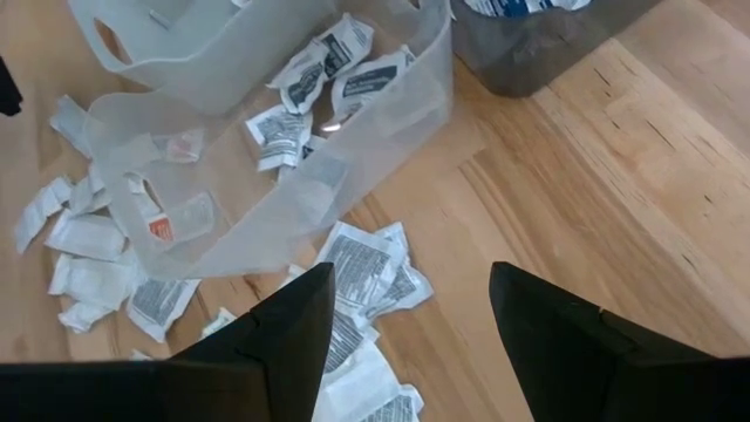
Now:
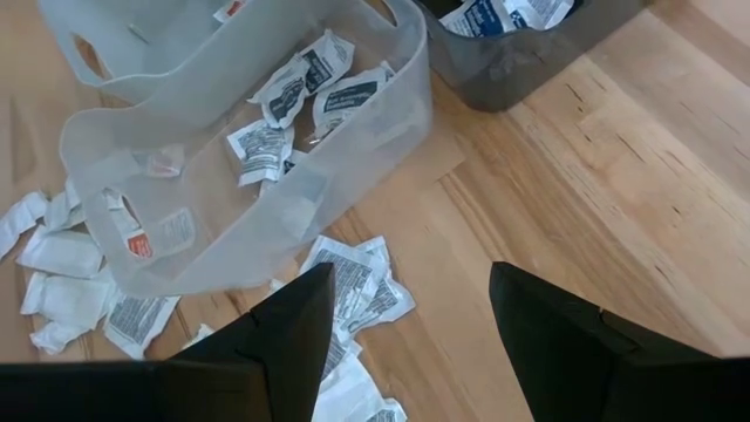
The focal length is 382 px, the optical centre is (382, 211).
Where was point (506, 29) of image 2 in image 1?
[532, 10]
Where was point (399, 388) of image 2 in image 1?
[415, 374]
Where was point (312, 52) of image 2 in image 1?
[331, 36]
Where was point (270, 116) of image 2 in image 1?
[288, 101]
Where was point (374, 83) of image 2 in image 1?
[394, 68]
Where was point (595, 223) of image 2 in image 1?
[621, 212]
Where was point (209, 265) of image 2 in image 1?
[229, 249]
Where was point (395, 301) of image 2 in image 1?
[413, 288]
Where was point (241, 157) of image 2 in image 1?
[260, 142]
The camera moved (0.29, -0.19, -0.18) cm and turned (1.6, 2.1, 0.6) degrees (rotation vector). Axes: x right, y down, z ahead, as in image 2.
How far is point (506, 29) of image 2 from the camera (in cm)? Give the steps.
Same point in image 1: (532, 10)
Lens distortion: small
Corrected for the turn = (532, 10) rotated by (-1.6, -2.1, -0.6) degrees = (512, 25)
Parallax in x = 512 - 506 = 6 px, too small to triangulate
Depth: about 22.5 cm
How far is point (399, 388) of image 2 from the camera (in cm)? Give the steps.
Same point in image 1: (415, 374)
Lens distortion: small
Corrected for the turn = (415, 374) rotated by (-1.6, -2.1, -0.6) degrees = (403, 386)
Parallax in x = 403 - 399 = 4 px, too small to triangulate
Depth: about 20.8 cm
